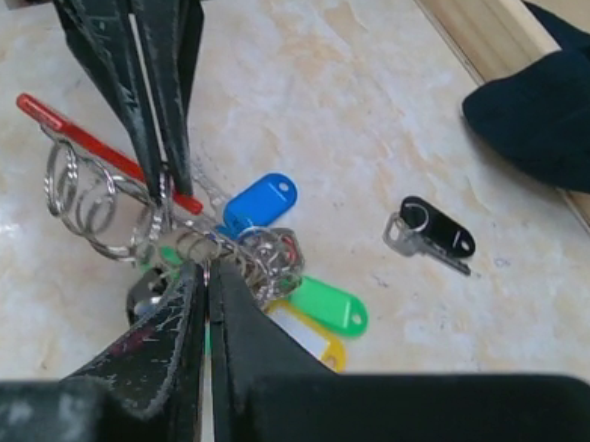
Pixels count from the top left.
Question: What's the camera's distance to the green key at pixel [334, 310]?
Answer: Somewhere near 292 millimetres.

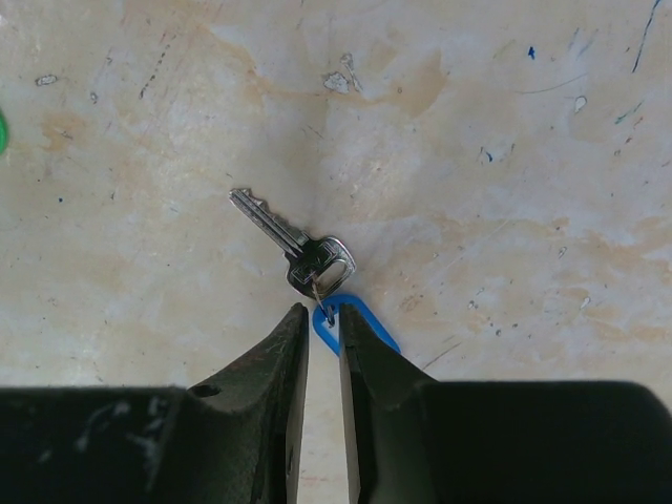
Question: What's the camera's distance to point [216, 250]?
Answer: Somewhere near 148 millimetres.

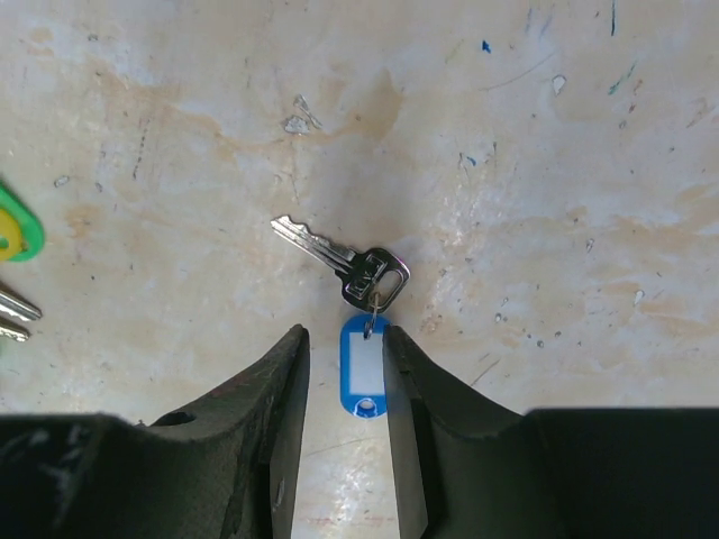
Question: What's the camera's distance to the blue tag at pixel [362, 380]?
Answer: Somewhere near 177 millimetres.

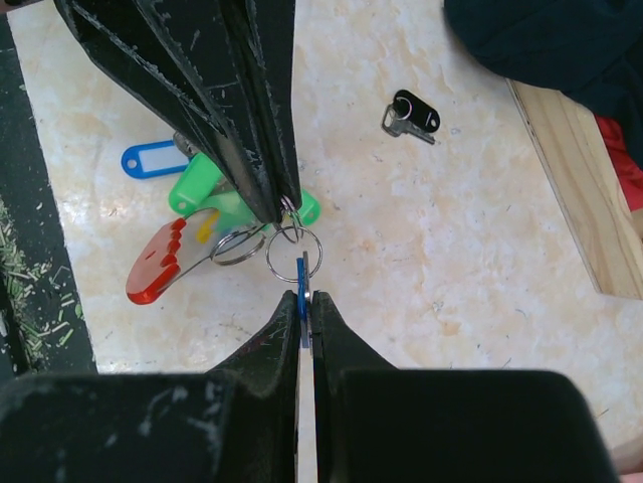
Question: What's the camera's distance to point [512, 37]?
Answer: Somewhere near 295 millimetres.

